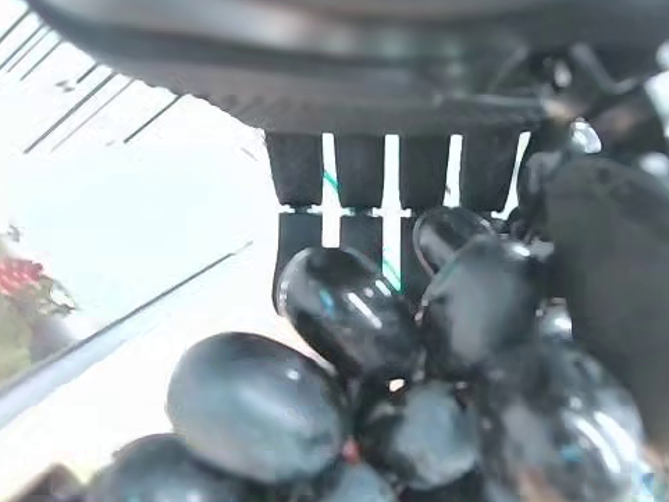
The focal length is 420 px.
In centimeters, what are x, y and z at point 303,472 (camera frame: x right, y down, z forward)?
(-0.4, 3.2, 6.0)

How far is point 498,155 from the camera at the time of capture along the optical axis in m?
0.103

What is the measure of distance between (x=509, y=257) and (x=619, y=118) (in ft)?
0.081

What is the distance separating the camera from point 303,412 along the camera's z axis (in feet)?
0.200

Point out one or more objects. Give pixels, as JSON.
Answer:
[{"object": "dark grapes", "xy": [379, 431]}]

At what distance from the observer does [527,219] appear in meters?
0.076

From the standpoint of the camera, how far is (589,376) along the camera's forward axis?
5.6 cm

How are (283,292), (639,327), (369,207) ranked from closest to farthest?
(639,327) < (283,292) < (369,207)

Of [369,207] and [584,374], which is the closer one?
[584,374]

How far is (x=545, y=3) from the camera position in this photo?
1.82 inches

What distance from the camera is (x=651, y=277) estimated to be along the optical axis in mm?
52

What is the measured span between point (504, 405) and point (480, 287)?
0.72 inches

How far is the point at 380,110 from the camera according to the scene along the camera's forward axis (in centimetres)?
6.5

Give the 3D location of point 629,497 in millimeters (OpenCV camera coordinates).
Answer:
(45, 37, 58)

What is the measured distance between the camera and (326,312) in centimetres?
6.8

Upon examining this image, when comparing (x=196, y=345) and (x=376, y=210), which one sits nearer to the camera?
(x=196, y=345)
